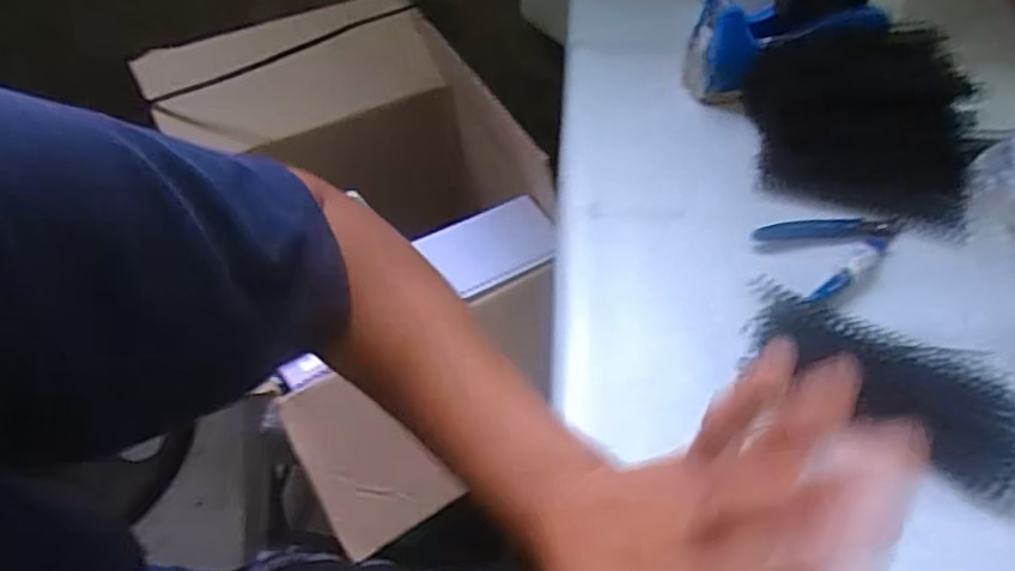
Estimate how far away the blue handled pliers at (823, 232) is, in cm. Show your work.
Opposite edges: (751, 233), (897, 233)
Real size across the view ≈ 10.4 cm
Size in pixels = 897 − 751 = 146 px
Focal length ≈ 720 px
Depth = focal length × real size / size in pixels = 720 × 10.4 / 146 = 51.3 cm
